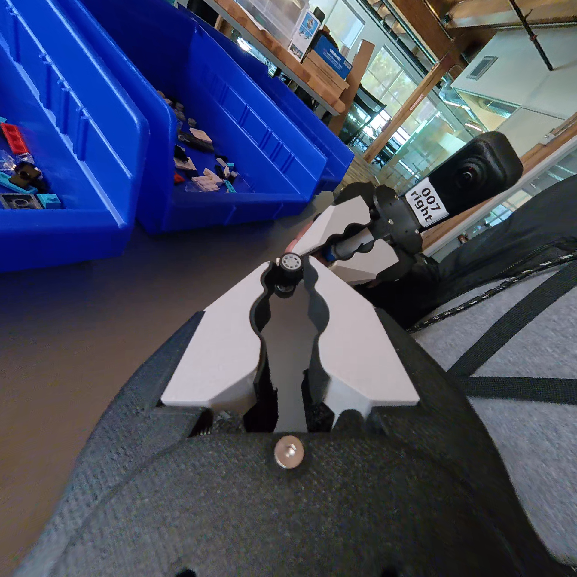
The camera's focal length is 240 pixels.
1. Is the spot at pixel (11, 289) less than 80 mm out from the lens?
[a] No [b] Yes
[a] No
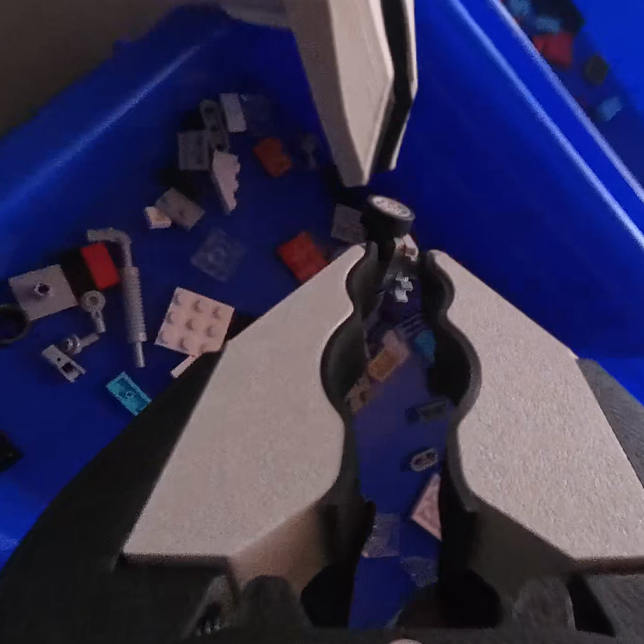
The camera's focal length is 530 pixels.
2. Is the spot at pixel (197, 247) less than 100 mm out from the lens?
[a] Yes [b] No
[b] No
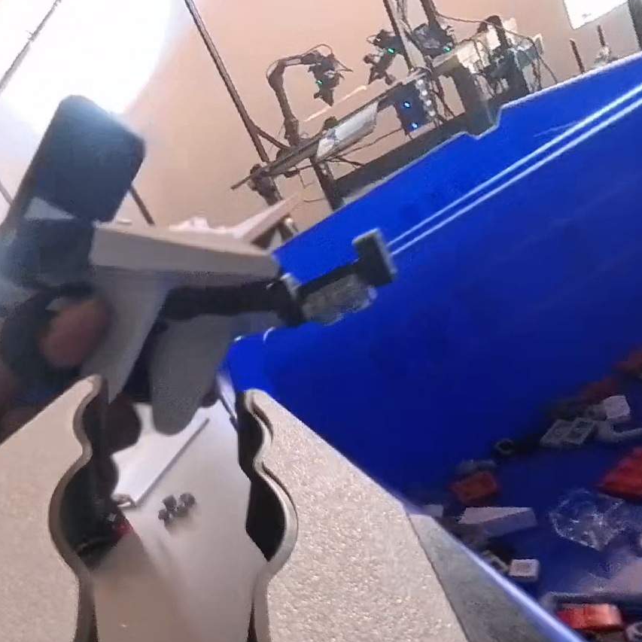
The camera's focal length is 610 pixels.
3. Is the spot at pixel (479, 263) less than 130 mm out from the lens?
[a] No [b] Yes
[a] No
